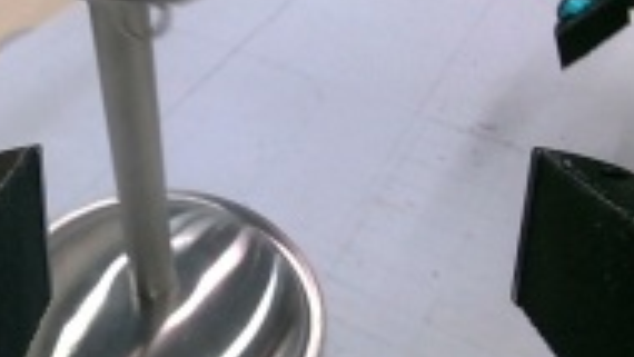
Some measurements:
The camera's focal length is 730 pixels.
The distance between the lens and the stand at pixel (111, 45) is 21.5 centimetres.
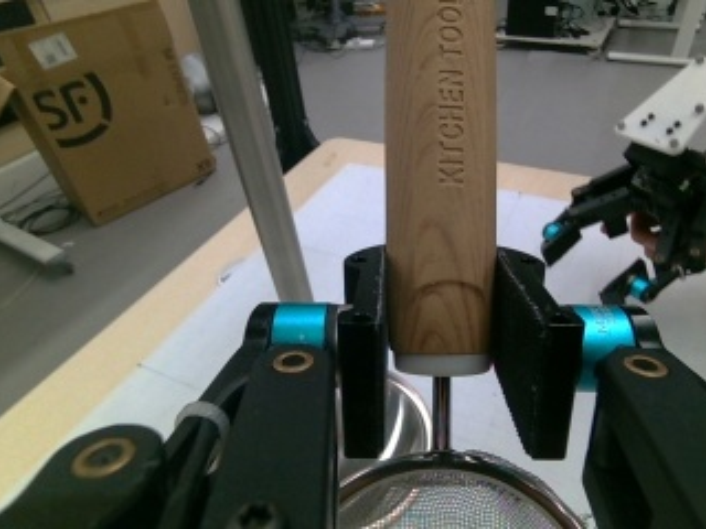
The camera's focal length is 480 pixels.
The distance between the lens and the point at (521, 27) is 278.3 centimetres.
